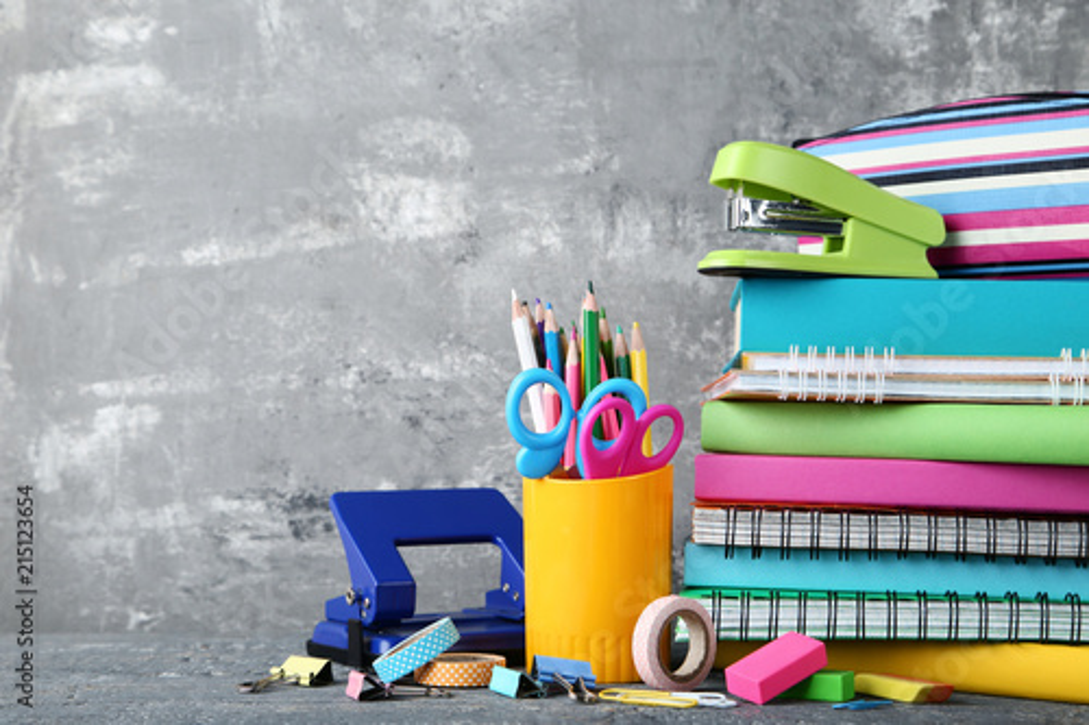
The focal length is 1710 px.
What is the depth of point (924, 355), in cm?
86.4
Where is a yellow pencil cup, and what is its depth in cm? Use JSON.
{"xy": [595, 567], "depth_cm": 86.4}
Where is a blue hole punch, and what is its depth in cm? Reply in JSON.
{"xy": [395, 584], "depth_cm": 89.7}
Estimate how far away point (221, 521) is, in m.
1.23
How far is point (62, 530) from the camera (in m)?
1.23
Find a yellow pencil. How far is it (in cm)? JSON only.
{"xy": [641, 375], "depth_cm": 91.2}
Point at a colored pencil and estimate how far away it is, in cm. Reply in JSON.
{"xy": [525, 358], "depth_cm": 90.1}
